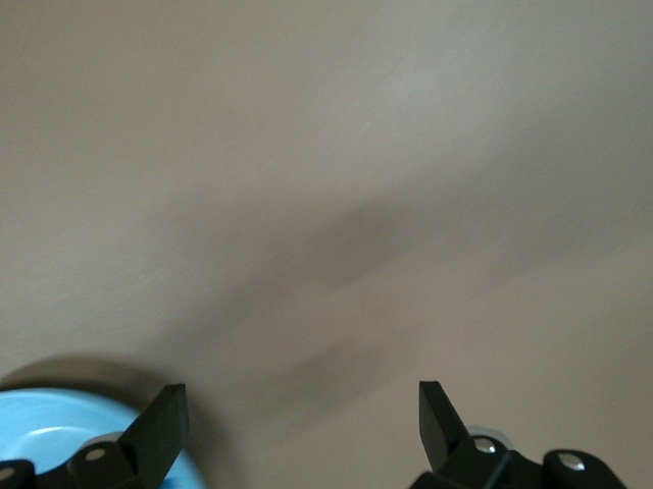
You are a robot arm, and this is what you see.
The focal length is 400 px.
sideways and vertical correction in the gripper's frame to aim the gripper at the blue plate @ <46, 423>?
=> It's 168 mm left and 63 mm down in the gripper's frame.
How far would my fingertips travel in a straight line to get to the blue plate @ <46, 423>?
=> Distance from the fingertips to the blue plate @ <46, 423>: 196 mm.
